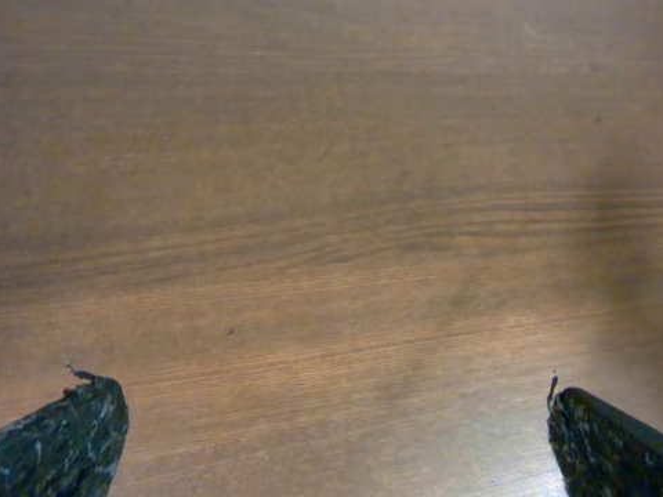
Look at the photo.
the surface at (206, 205) compared to the surface at (289, 454), nearer:
The surface at (289, 454)
the surface at (549, 156) compared to the surface at (136, 158), nearer:
The surface at (136, 158)
measured distance the surface at (206, 205) to the surface at (390, 213):
13 cm
camera range to the surface at (502, 199):
36 cm
camera-to-surface at (390, 213) distance:
33 cm
lens-to-surface at (524, 264) distance:
34 cm
estimated 3D distance, the surface at (524, 264) to the surface at (136, 158):
29 cm
dist the surface at (549, 156) to the surface at (502, 199):
7 cm
